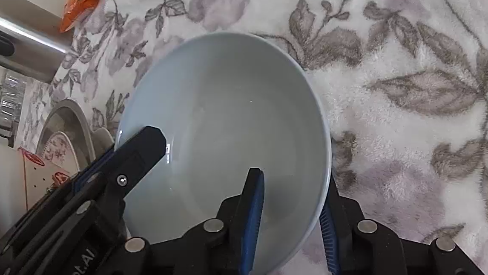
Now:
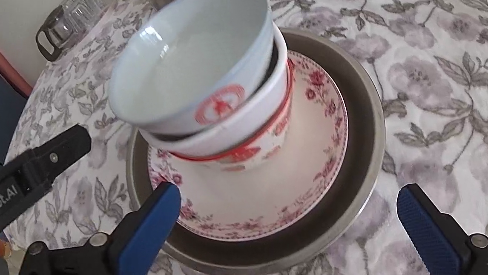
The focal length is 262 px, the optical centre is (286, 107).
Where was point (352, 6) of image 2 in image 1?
[156, 1]
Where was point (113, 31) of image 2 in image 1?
[32, 108]
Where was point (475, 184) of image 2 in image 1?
[314, 268]
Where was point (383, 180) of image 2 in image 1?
hidden
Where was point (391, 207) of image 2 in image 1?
out of view
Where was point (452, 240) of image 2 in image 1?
on the gripper
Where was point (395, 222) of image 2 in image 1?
out of view
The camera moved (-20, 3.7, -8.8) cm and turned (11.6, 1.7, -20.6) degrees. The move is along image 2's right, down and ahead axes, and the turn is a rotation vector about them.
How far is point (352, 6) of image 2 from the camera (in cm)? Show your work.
In image 1: (156, 1)
Lens distortion: too large to triangulate
Estimated depth ≈ 34.5 cm
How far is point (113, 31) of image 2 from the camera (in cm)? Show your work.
In image 1: (32, 108)
Lens distortion: too large to triangulate
Estimated depth ≈ 49.0 cm
